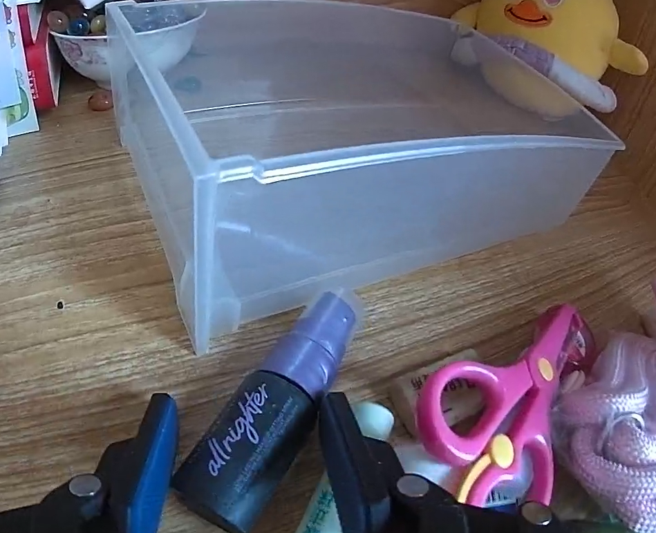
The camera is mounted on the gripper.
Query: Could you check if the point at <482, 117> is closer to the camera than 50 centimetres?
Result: Yes.
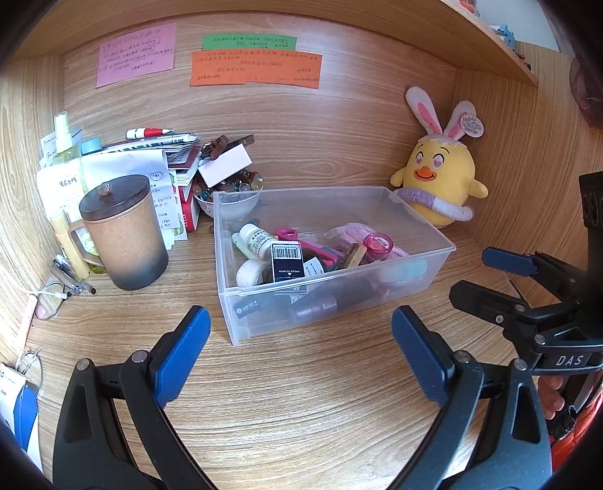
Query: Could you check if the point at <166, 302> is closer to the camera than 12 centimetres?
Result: No.
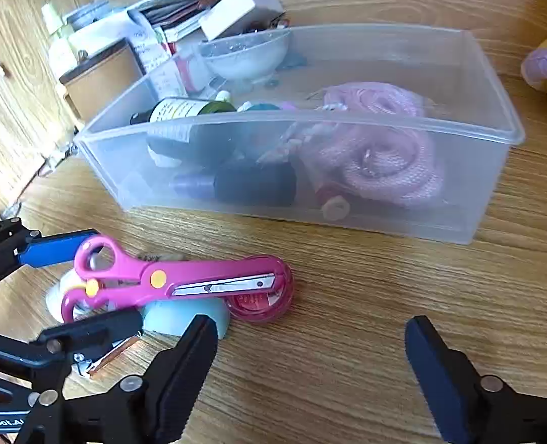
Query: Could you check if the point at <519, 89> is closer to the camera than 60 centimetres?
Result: Yes.
